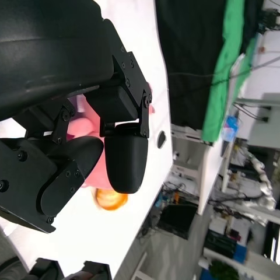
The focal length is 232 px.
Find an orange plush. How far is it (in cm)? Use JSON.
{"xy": [111, 199], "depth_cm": 47.3}
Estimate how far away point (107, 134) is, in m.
0.137
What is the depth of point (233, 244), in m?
4.579
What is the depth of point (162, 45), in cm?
88.1
